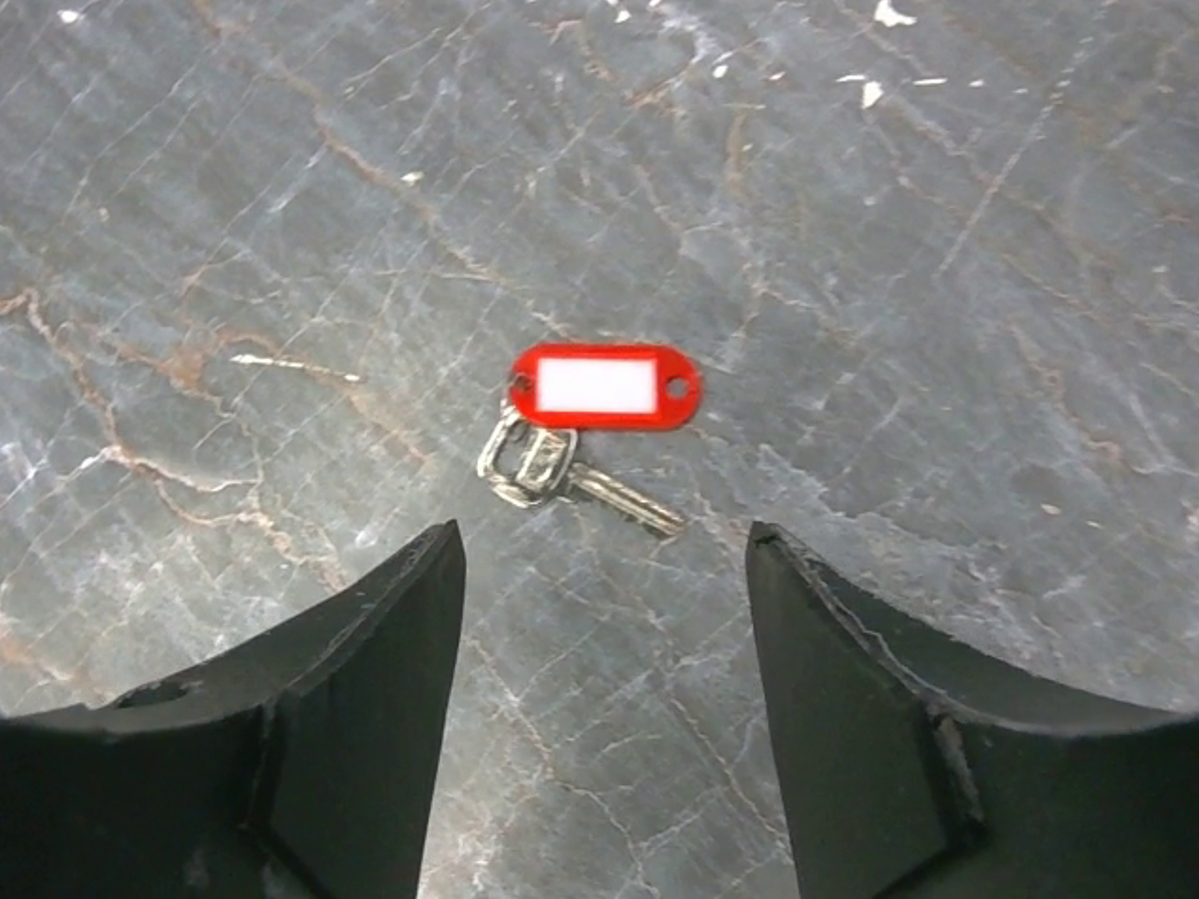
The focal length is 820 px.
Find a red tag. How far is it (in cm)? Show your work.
Pixel: (586, 388)
Edges: (508, 387), (701, 387)
Size in pixels = 701 − 508 = 193 px
Actual size ≈ 4.9 cm
Depth = focal length × actual size ÷ size in pixels = 820 × 4.9 ÷ 193 = 20.8 cm
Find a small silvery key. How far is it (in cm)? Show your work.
Pixel: (554, 474)
Edges: (488, 444), (682, 527)
Size in pixels = √((682 − 488)² + (527 − 444)²) = 211 px
Actual size ≈ 5.4 cm
Depth = focal length × actual size ÷ size in pixels = 820 × 5.4 ÷ 211 = 21.0 cm
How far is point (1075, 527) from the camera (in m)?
0.211
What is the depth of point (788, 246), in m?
0.218
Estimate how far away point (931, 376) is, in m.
0.215
